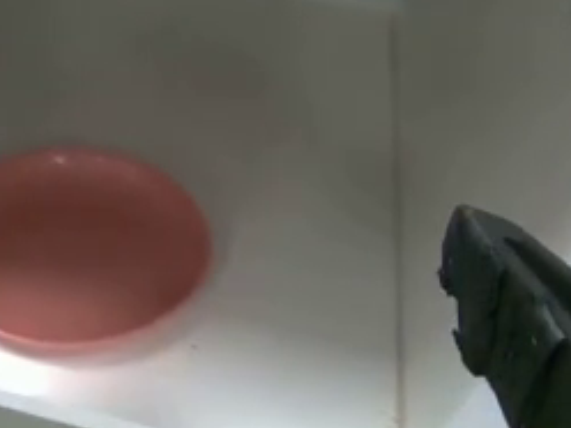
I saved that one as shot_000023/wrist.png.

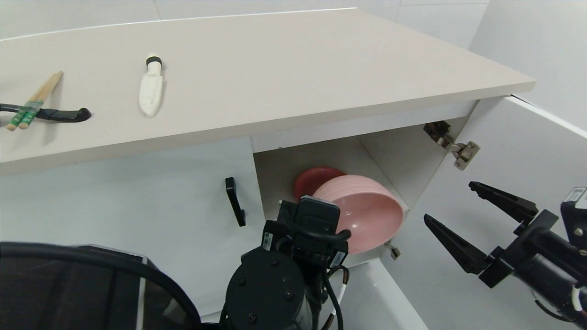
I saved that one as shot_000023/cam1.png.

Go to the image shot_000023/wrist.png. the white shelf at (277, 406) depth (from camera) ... 41 centimeters
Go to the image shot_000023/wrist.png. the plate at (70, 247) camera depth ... 44 centimeters
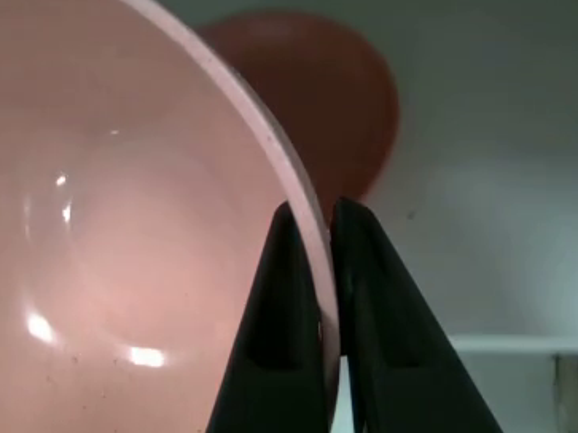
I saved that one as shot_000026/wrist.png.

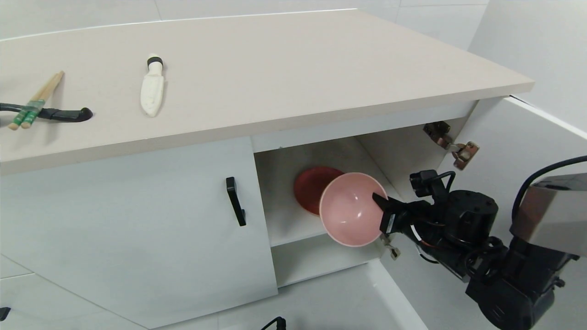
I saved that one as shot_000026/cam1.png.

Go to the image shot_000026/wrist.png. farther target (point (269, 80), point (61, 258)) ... point (269, 80)
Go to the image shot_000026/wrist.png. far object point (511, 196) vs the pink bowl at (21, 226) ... point (511, 196)
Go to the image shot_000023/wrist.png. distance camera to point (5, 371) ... 38 centimeters
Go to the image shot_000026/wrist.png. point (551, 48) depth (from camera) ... 27 centimeters
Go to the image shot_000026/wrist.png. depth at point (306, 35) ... 29 centimeters
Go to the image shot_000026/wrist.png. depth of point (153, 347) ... 17 centimeters
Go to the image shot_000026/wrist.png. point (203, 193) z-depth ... 16 centimeters
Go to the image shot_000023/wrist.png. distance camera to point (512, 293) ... 11 centimeters
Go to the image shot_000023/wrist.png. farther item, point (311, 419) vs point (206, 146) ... point (206, 146)
